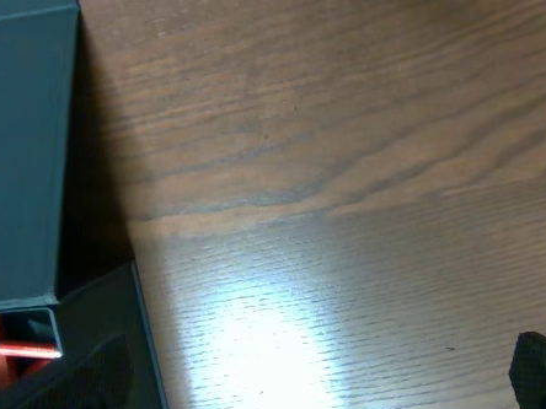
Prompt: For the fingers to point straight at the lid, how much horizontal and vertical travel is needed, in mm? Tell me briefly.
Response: Shift it 198 mm left and 70 mm up.

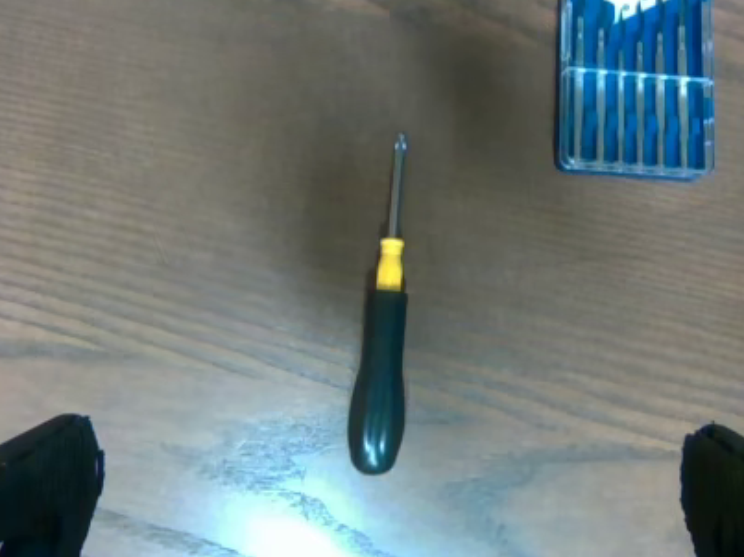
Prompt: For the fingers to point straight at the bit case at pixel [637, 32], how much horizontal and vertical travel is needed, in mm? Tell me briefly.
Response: Shift it 119 mm right and 36 mm up.

